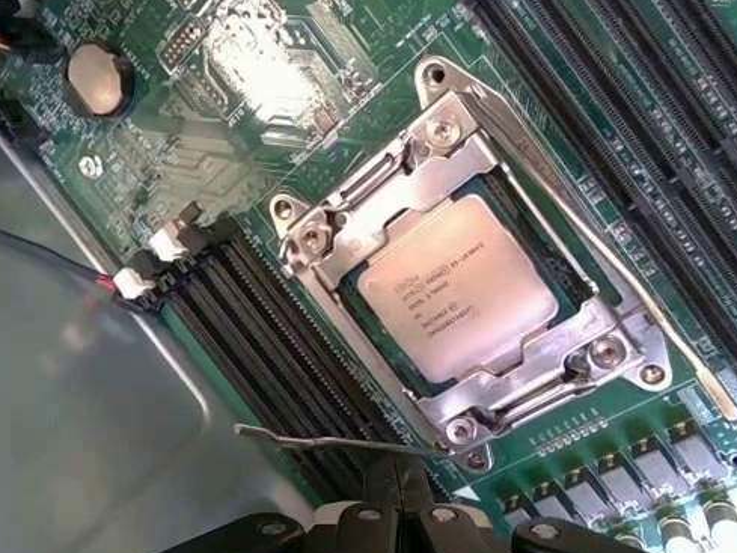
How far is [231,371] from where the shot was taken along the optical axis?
193mm

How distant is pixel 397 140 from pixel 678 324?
85mm

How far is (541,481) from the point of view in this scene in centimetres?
17.5

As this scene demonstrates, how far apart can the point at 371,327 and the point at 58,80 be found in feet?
0.42

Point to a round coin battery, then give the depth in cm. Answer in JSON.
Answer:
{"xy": [101, 77], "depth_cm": 17.8}

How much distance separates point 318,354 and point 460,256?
0.183ft

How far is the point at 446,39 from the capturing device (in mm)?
150

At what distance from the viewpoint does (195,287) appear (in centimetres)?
18.8

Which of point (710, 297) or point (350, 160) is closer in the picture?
point (710, 297)

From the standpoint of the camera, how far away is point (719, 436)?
155 millimetres

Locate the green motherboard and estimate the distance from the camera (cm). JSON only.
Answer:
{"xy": [710, 473], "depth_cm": 15.5}

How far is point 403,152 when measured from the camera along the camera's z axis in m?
0.15

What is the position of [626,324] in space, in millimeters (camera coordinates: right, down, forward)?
(65, 12, 152)

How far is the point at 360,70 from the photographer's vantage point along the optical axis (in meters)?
0.16

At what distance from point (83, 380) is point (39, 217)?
0.195 ft

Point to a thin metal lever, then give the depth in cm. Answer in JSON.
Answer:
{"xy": [321, 442], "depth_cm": 19.0}

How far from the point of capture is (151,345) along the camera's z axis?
19.5cm

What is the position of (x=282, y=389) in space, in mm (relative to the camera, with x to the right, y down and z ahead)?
(-28, 37, 189)

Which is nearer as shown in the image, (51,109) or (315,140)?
(315,140)

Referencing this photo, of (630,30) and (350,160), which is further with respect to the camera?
(350,160)
